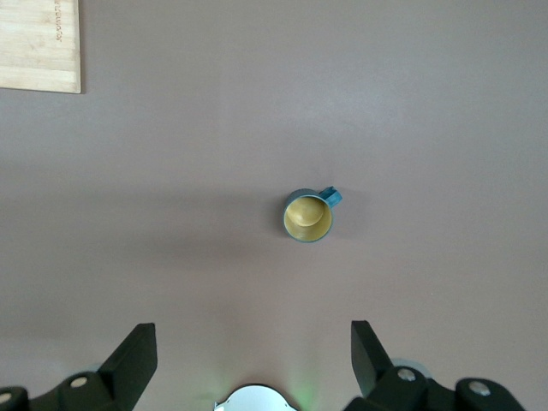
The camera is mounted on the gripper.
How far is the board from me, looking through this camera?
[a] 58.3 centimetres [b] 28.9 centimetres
a
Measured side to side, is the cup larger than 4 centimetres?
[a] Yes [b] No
a
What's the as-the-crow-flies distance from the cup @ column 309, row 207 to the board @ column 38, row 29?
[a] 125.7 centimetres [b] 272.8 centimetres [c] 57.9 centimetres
c
